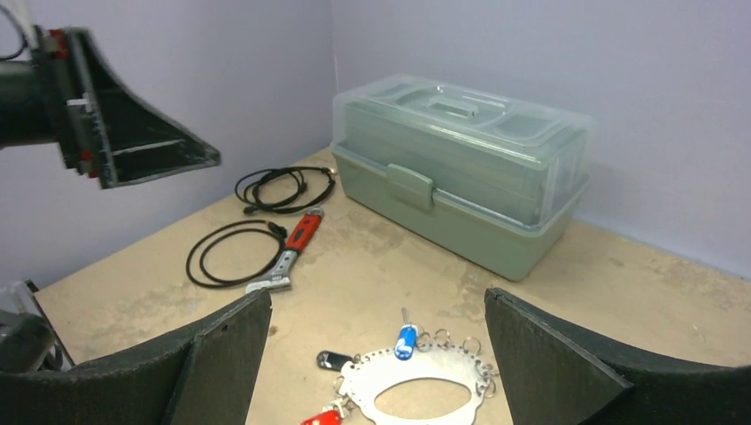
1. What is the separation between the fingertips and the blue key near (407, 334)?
The gap is 15.2 inches.
